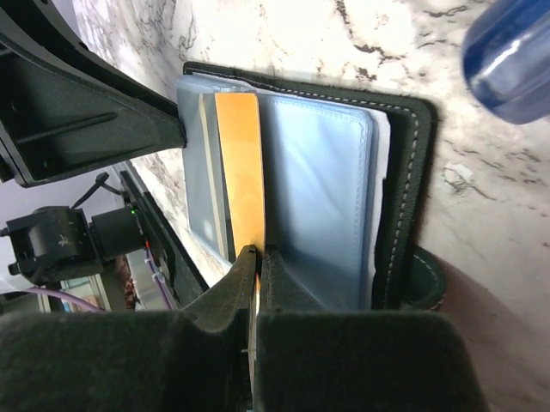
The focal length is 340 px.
<question>distance the blue-and-red pen at (512, 60) and the stitched black cover at (413, 171)
Options: 0.08 m | 0.04 m</question>
<answer>0.04 m</answer>
<question>Which lies at the greater depth: point (449, 272) or the blue-and-red pen at (512, 60)?
Options: the blue-and-red pen at (512, 60) | point (449, 272)</question>
<answer>point (449, 272)</answer>
<question>What's the z-distance of point (125, 164) from the camera?
Options: 0.50 m | 5.02 m | 2.32 m | 1.07 m</question>
<answer>0.50 m</answer>
<question>depth from camera for the stitched black cover at (413, 171)
Options: 0.09 m | 0.04 m | 0.01 m | 0.02 m</question>
<answer>0.09 m</answer>
<question>Quick sanity check: point (206, 146) more than 0.083 m out from the camera?
Options: No | Yes</question>
<answer>Yes</answer>
<question>At what distance from the camera does point (127, 125) appear?
Options: 0.17 m | 0.08 m | 0.37 m</question>
<answer>0.17 m</answer>
<question>In this image, which is closer: point (220, 113) or point (451, 274)?
Options: point (451, 274) | point (220, 113)</question>
<answer>point (451, 274)</answer>
